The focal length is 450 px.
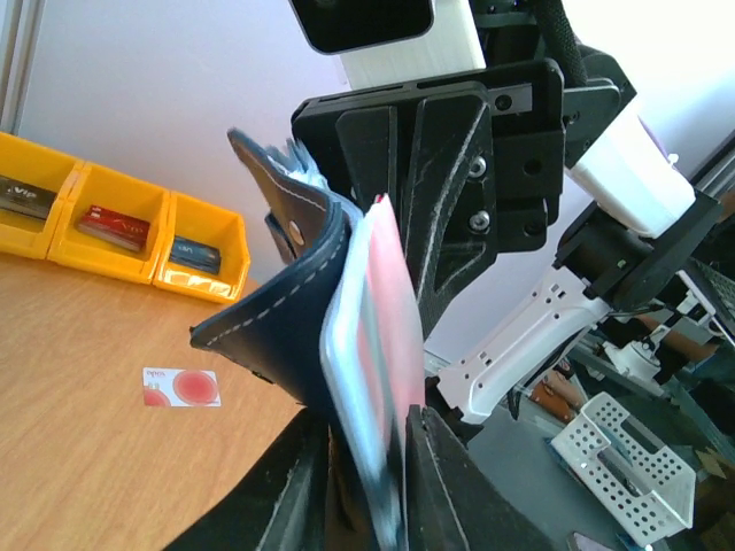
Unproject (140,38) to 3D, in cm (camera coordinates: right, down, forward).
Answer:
(-33.4, -35.0, 66.6)

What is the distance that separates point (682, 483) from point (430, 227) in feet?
3.259

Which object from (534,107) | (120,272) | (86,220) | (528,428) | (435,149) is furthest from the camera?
(528,428)

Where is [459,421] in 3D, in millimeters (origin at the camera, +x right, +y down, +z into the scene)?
(106, 165, 492)

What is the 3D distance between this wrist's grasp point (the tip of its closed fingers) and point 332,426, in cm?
1.4

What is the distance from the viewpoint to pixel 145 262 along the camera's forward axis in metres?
0.588

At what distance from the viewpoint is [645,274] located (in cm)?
40.7

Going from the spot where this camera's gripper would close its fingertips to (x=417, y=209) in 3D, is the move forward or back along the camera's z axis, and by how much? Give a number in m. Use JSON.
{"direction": "forward", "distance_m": 0.032}

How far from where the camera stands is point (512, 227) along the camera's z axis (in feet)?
0.576

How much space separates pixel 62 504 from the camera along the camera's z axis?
14.57 inches

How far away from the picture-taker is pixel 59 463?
39.2cm

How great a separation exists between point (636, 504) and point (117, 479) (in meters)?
0.721

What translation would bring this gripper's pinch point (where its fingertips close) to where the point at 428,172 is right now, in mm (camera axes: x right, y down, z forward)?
(19, -63, 38)

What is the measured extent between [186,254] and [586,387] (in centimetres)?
105.8

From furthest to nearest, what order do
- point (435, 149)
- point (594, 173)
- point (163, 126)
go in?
point (163, 126), point (594, 173), point (435, 149)

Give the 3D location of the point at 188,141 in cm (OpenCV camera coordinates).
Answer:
(-28.5, -21.2, 72.8)

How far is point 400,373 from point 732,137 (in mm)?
803

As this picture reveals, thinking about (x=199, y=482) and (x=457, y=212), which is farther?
(x=199, y=482)

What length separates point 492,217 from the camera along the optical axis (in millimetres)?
162

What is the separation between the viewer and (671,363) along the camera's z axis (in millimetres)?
1341

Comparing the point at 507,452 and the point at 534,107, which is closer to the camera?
the point at 534,107

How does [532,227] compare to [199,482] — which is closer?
[532,227]

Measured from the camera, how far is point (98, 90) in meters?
0.701

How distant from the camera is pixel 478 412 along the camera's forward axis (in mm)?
490

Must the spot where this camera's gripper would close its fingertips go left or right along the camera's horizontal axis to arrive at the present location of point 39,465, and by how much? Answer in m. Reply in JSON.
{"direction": "left", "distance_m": 0.280}

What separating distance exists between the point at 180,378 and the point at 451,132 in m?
0.494
